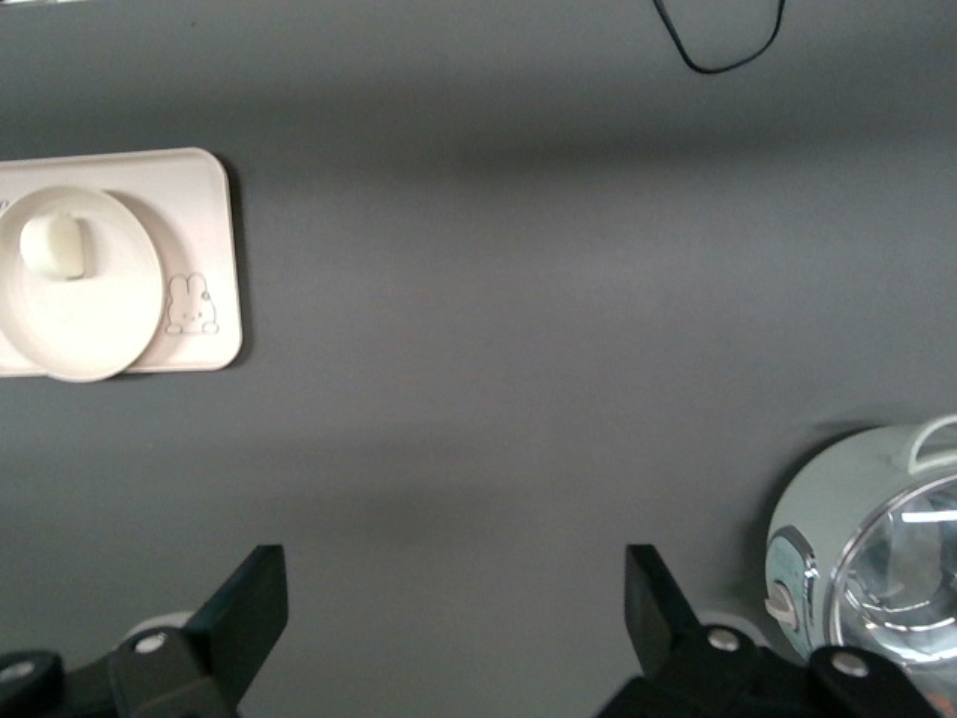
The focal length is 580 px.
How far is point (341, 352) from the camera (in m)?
0.591
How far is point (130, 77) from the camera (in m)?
0.577
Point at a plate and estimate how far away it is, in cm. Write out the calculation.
Position in the image: (84, 328)
Edges: (82, 187), (82, 380)
Size in the image = 380 - 187 = 193 px
Real size ≈ 20.1 cm
Distance from the camera = focal length * real size / size in the image = 580 * 20.1 / 193 = 60.4 cm
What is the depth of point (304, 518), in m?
0.619
